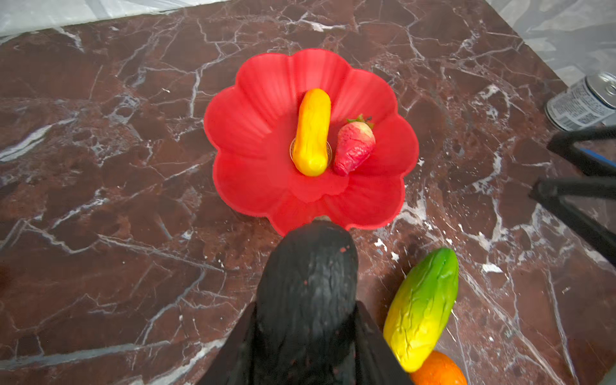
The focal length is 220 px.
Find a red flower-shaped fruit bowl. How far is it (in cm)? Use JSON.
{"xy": [251, 114], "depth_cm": 28.8}
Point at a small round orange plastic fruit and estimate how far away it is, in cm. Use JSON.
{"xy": [439, 371], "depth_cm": 20.6}
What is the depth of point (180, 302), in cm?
22.6
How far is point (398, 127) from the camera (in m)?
0.285
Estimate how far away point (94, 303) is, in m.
0.217
